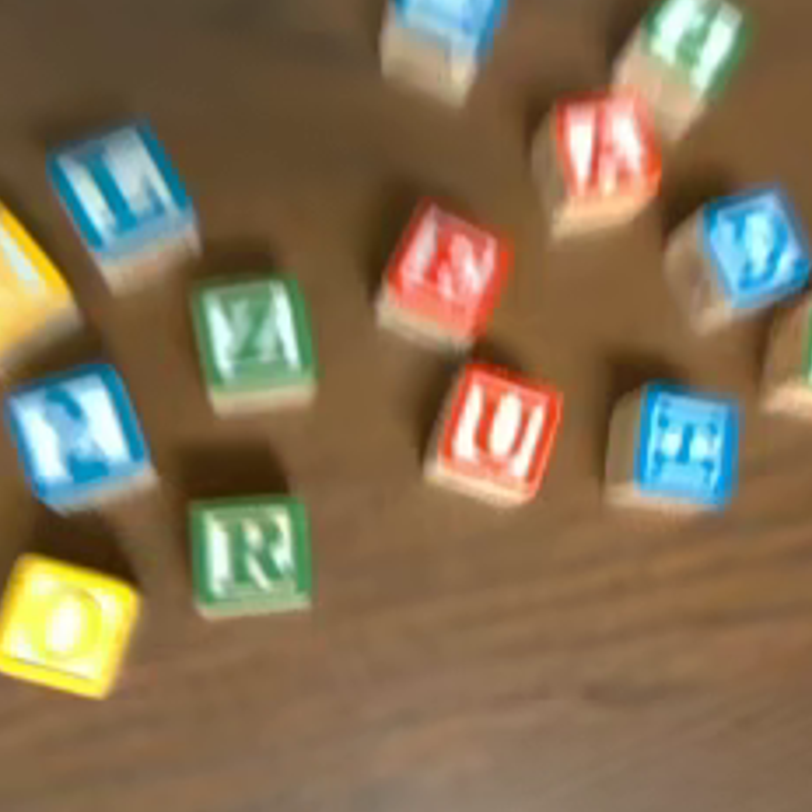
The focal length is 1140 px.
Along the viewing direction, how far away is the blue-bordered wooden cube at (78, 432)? I'd estimate 0.302 m.
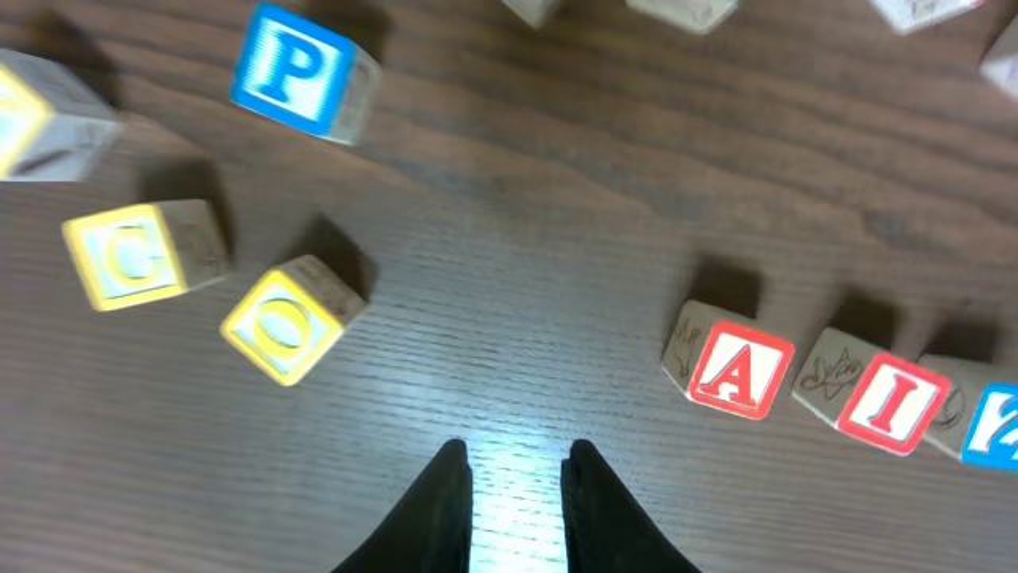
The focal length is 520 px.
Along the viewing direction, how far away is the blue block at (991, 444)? I'd estimate 0.176 m.
